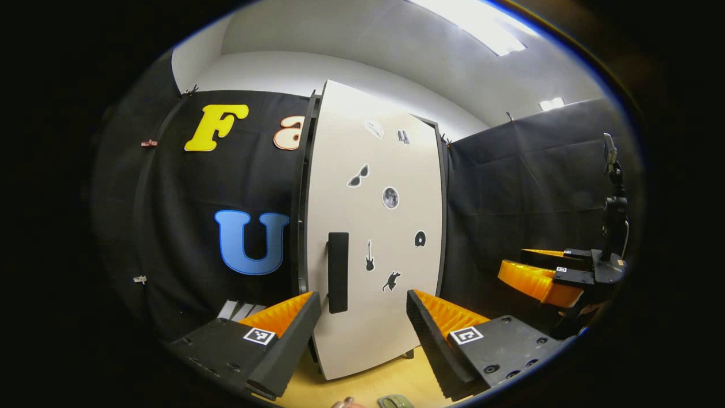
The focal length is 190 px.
depth reading for pixel x=460, y=227: 1120mm
camera-nearest of pixel x=462, y=106 and pixel x=259, y=306: pixel x=259, y=306
distance between pixel x=253, y=243 and pixel x=463, y=203: 1260mm
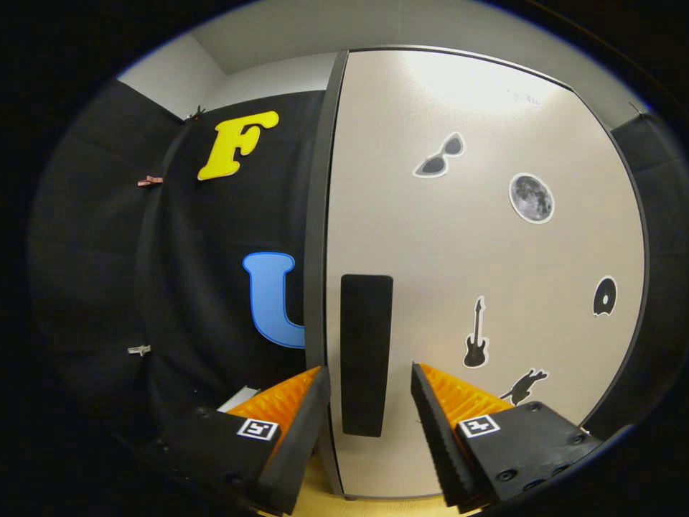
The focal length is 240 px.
depth reading for pixel x=279, y=348: 632mm
camera-nearest of pixel x=291, y=393 and the black upright handle seen at x=366, y=355: pixel x=291, y=393
distance between the black upright handle seen at x=366, y=355 and pixel x=452, y=279: 88mm
